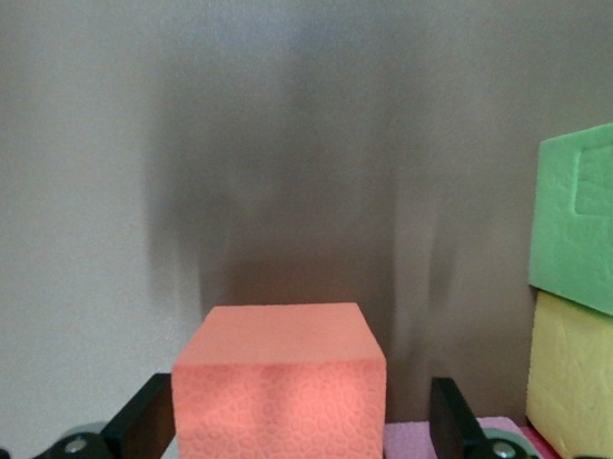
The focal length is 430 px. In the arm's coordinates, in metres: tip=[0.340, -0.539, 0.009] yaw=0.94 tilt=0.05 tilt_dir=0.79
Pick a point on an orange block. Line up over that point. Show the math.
Orange block: pixel (279, 385)
Spot straight below the gripper: (304, 399)
Error right in the image ~ -0.005 m
Error up in the image ~ 0.026 m
Image right, in the arm's axes = (cos(yaw), sin(yaw)) = (cos(0.94), sin(0.94)) = (0.590, 0.808)
Image up, in the arm's axes = (-sin(yaw), cos(yaw)) = (-0.808, 0.590)
Move = error right * image right + error up * image up = -0.005 * (0.590, 0.808) + 0.026 * (-0.808, 0.590) = (-0.024, 0.011) m
Target = tip + move = (0.340, -0.539) + (-0.024, 0.011) = (0.316, -0.528) m
Distance to move = sqrt((-0.024)**2 + 0.011**2) = 0.026 m
Lined up to begin with (within 0.02 m)? 0.026 >= 0.02, so no
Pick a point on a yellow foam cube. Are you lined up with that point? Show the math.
Yellow foam cube: pixel (606, 377)
Spot straight below the gripper: (304, 399)
Error right in the image ~ 0.098 m
Error up in the image ~ 0.017 m
Image right, in the arm's axes = (cos(yaw), sin(yaw)) = (cos(0.94), sin(0.94)) = (0.590, 0.808)
Image up, in the arm's axes = (-sin(yaw), cos(yaw)) = (-0.808, 0.590)
Move = error right * image right + error up * image up = 0.098 * (0.590, 0.808) + 0.017 * (-0.808, 0.590) = (0.044, 0.089) m
Target = tip + move = (0.340, -0.539) + (0.044, 0.089) = (0.384, -0.450) m
Distance to move = sqrt(0.044**2 + 0.089**2) = 0.099 m
Lined up (within 0.02 m)? 0.099 >= 0.02, so no
